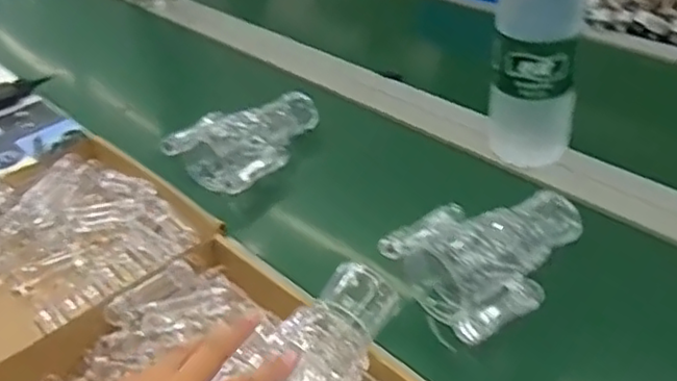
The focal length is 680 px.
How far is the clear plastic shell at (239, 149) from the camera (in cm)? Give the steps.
Opposite edges: (187, 172), (314, 103)
Real size ≈ 18.0 cm
Size in the image = √((314 - 187)² + (172 - 103)²) = 145 px
Distance = focal length · real size / size in the image = 680 · 18.0 / 145 = 84.4 cm
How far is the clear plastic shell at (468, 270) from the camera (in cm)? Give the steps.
Opposite edges: (415, 299), (572, 204)
Real size ≈ 17.5 cm
Size in the image = √((572 - 415)² + (299 - 204)²) = 184 px
Distance = focal length · real size / size in the image = 680 · 17.5 / 184 = 64.7 cm
